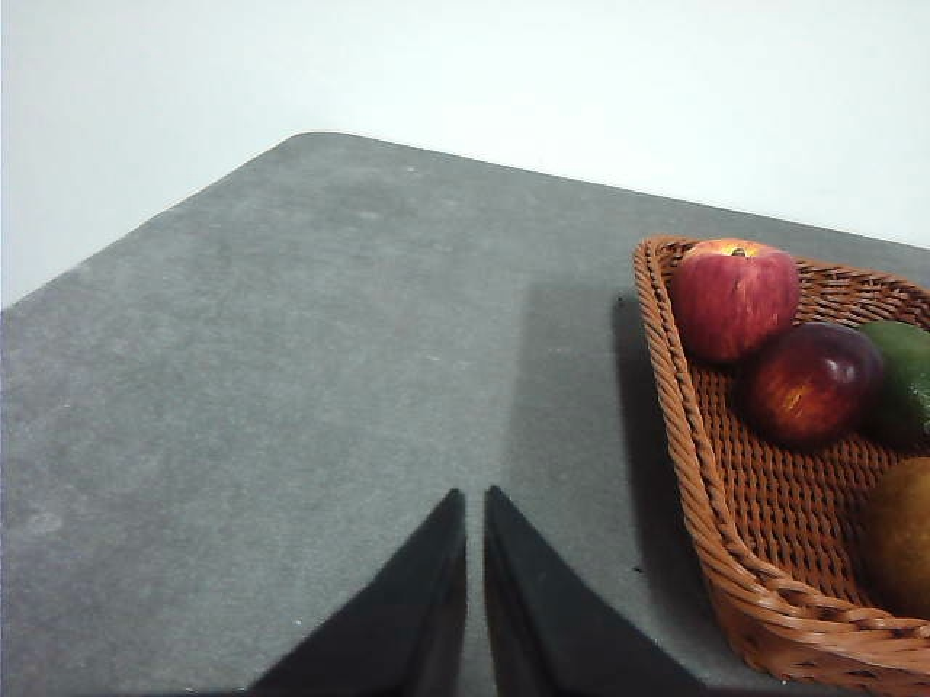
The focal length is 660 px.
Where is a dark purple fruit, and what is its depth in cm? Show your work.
Pixel: (810, 382)
Edges: (758, 429), (867, 338)
Size in the image = sqrt((867 - 758)^2 + (429 - 338)^2) = 142 px
Physical size ≈ 6.8 cm
Distance from the camera = focal length * physical size / size in the image = 660 * 6.8 / 142 = 31.6 cm
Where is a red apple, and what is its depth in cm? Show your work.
Pixel: (734, 298)
Edges: (730, 238), (740, 358)
Size in the image = sqrt((740 - 730)^2 + (358 - 238)^2) = 120 px
Physical size ≈ 7.1 cm
Distance from the camera = focal length * physical size / size in the image = 660 * 7.1 / 120 = 39.0 cm
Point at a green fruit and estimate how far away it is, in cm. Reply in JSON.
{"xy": [904, 382], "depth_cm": 33.1}
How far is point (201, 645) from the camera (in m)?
0.21
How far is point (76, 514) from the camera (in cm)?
25.0
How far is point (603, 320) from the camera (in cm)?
45.1
